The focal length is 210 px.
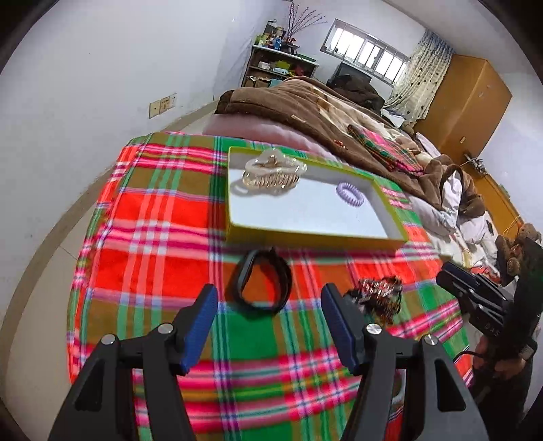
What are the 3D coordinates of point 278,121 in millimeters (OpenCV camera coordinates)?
(26, -289, 485)

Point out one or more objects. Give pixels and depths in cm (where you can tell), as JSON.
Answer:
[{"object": "brown blanket", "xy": [305, 101], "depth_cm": 64.1}, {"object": "purple coil hair tie", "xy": [349, 192]}, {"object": "folded plaid cloth", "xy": [386, 146]}, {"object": "wooden wardrobe", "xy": [464, 98]}, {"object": "black wristband", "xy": [260, 285], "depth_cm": 20.1}, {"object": "yellow-rimmed tray", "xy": [315, 239], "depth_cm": 23.0}]

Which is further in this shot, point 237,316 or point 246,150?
point 246,150

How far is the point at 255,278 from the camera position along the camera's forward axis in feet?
0.669

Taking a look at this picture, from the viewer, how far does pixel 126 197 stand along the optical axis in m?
0.208

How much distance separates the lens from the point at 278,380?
148 mm

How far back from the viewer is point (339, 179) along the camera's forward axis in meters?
0.357

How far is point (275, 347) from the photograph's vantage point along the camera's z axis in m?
0.167

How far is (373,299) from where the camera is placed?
21.2 centimetres

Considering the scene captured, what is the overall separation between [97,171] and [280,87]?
0.927m

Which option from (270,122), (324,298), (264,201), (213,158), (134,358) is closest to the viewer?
(134,358)

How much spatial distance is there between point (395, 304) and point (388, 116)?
262.7cm

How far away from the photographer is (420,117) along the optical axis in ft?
5.894

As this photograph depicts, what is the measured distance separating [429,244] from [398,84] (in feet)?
8.563

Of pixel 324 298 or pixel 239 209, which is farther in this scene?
pixel 239 209

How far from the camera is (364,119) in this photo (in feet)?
3.246

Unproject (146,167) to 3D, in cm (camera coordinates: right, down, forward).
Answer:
(-17.2, -9.4, 24.8)

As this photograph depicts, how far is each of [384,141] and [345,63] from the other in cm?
185.8
